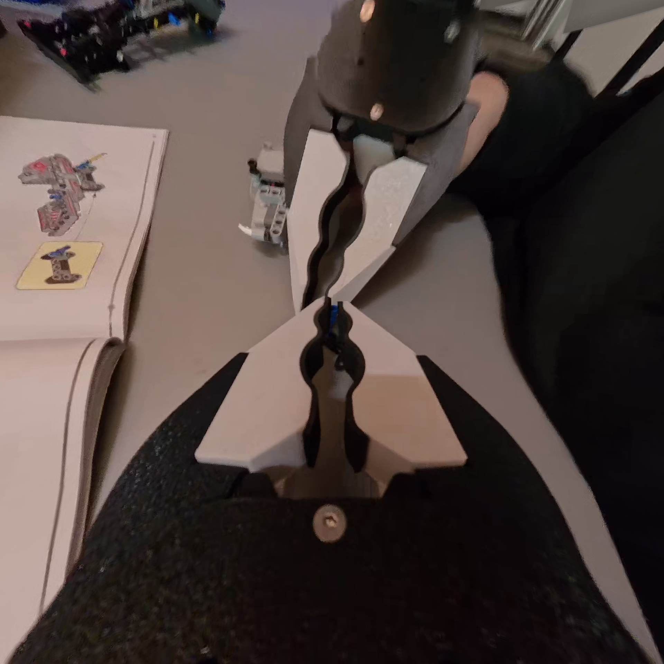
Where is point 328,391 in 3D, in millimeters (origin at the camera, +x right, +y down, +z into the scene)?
(-2, 35, 163)

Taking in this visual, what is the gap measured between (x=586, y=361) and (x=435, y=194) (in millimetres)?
127

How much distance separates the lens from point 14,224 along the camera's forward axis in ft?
0.57

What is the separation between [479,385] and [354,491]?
0.10 m

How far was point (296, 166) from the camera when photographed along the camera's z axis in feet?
0.49

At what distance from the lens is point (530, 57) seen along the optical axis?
251.5 cm

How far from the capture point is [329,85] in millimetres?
137

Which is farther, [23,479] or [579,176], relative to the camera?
[579,176]

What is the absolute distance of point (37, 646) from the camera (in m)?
0.04

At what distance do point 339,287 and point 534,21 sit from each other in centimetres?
432.5

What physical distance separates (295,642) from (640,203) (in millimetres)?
237

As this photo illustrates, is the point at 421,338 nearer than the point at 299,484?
No

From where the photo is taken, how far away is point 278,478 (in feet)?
0.23

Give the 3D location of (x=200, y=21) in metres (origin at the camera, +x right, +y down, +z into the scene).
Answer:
(-0.136, -0.319, 0.287)

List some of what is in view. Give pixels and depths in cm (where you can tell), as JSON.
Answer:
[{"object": "grey toothed subassembly", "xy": [267, 212], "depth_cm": 19.6}, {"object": "dark sleeve", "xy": [538, 144], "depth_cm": 20.6}, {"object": "open instruction booklet", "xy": [72, 215], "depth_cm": 18.4}, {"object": "small blue pin", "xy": [334, 312]}]

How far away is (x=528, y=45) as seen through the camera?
8.703ft

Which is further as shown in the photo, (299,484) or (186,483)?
(299,484)

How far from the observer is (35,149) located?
204mm
